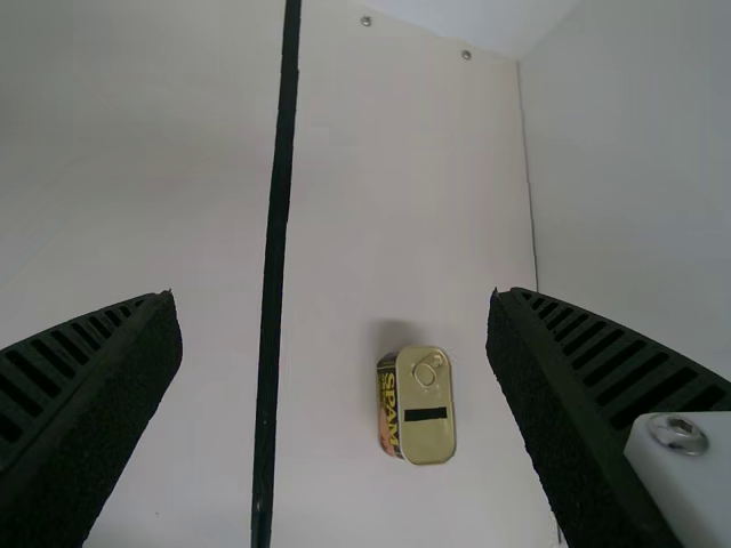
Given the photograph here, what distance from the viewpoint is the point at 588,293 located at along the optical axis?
46.9 cm

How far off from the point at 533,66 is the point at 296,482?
0.570 m

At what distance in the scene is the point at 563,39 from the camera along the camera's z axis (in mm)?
543

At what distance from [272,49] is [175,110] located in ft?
0.423

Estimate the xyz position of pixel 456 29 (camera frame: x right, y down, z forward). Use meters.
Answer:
(0.115, -0.314, 0.571)

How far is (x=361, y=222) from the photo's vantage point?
18.31 inches

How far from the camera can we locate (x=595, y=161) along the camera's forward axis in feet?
1.575

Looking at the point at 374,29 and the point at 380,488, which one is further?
the point at 374,29

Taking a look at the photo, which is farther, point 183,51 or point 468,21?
point 468,21

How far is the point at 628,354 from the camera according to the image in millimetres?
83

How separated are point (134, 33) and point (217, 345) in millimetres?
308

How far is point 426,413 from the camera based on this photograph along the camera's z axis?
1.282ft

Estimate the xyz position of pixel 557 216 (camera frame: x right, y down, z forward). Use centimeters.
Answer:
(22.3, -6.7, 52.1)

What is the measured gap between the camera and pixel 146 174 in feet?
1.302

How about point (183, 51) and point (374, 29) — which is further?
point (374, 29)

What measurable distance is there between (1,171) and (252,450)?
11.95 inches

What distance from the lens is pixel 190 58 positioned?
17.26 inches
